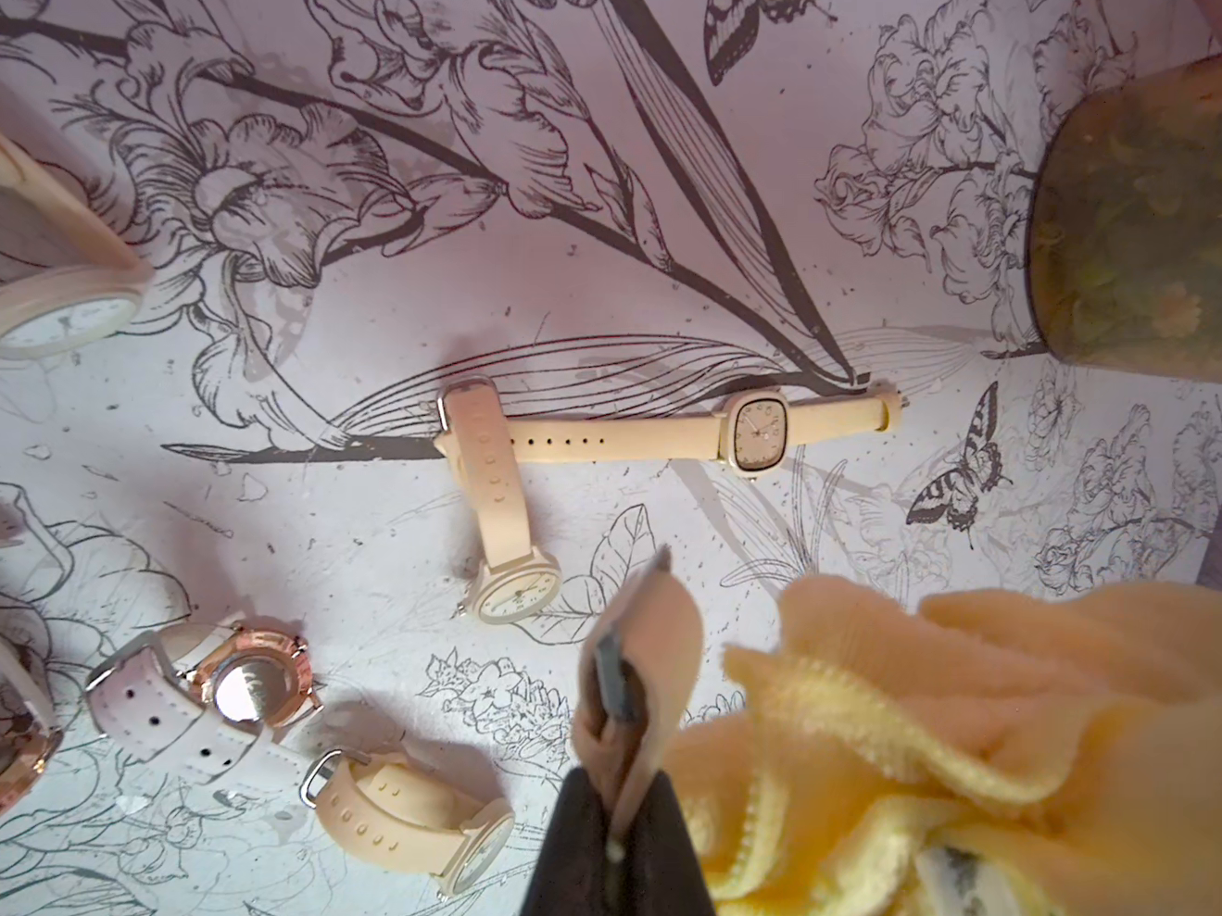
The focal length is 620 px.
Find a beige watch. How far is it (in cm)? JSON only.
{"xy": [411, 836], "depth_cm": 19.1}
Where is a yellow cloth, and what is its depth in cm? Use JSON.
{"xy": [1090, 739], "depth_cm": 8.3}
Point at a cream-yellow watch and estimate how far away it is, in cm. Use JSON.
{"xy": [757, 427], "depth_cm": 26.1}
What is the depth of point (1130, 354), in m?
0.324
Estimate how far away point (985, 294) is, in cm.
32.8
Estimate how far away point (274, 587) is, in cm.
19.0
